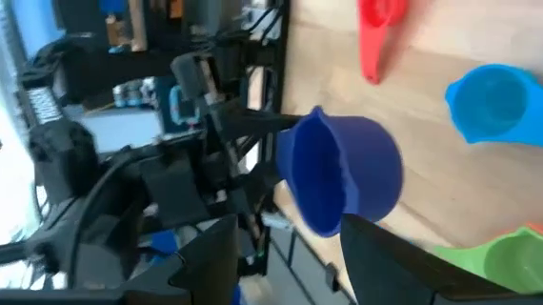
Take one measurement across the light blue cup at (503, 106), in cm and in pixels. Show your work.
True size ≈ 6.3 cm
Endpoints: (501, 142), (507, 65)
Apparent size = √((507 - 501)² + (142 - 65)²) = 77 px
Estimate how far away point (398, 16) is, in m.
0.36
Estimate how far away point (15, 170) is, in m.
4.16
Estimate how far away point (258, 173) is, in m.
0.28
